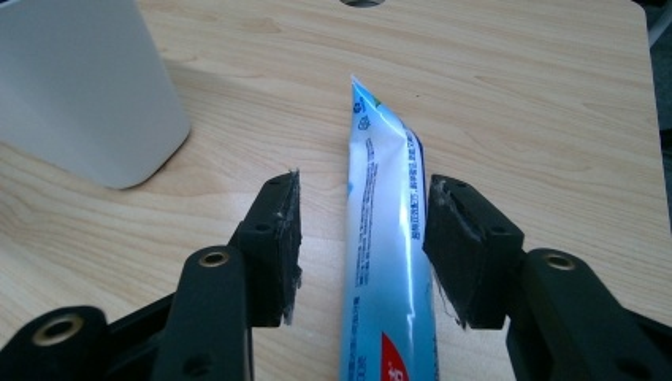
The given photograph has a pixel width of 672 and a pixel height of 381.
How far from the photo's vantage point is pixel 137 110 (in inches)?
7.34

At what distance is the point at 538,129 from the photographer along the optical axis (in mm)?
230

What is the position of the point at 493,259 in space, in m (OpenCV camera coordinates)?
(0.033, 0.015, 0.072)

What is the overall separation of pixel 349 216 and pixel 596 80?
0.23 m

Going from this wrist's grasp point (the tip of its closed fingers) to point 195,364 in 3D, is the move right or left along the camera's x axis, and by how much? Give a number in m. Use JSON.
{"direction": "left", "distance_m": 0.028}

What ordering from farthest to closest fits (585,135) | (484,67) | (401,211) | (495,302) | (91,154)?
(484,67)
(585,135)
(91,154)
(401,211)
(495,302)

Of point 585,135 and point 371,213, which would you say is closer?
point 371,213

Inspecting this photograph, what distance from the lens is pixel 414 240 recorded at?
142mm

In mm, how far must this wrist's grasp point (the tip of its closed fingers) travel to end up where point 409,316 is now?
47

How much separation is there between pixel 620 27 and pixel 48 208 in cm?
45.6

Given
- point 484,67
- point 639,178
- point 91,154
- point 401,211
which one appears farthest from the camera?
point 484,67

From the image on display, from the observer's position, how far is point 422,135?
23.0cm

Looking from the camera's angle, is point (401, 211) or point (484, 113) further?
point (484, 113)

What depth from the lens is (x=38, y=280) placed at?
0.18 metres

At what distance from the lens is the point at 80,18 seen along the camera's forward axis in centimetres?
14.3

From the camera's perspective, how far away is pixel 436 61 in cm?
27.6

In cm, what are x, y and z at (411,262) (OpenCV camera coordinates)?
(3.0, 2.9, 13.7)

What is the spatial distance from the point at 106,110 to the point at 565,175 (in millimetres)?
259

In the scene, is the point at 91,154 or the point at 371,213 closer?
the point at 371,213

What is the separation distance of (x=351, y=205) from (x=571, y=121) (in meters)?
0.17

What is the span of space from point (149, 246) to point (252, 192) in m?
0.06

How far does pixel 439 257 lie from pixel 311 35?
26.3 cm

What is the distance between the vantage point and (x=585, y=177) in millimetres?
207

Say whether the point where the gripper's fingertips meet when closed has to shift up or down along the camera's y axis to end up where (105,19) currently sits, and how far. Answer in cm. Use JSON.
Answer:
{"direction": "up", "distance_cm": 8.2}

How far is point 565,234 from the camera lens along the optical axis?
186 millimetres

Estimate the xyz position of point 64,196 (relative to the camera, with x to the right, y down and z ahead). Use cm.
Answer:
(-16.7, 0.4, 21.0)

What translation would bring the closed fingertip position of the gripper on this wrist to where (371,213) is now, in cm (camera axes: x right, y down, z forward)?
(0.8, 0.4, 4.6)
